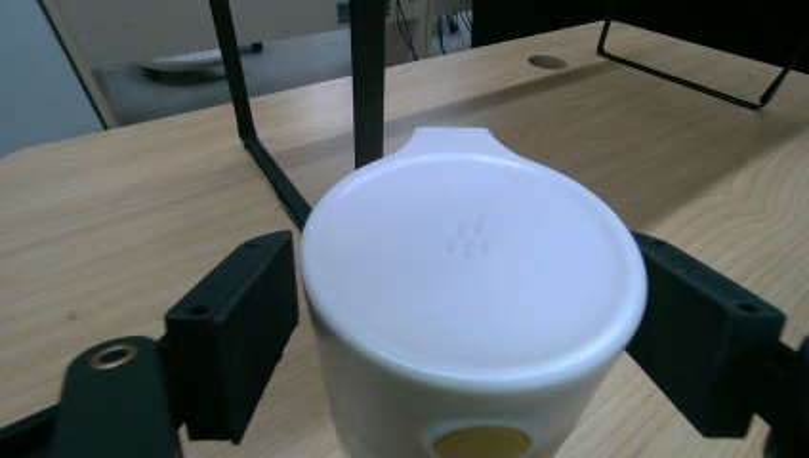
need width of the white pouring lid at pixel (474,270)
Round it.
Somewhere near 6 centimetres.
Work out how far the white pouring lid at pixel (474,270) is from the camera's viewpoint. Round it.
I'd estimate 7 centimetres.
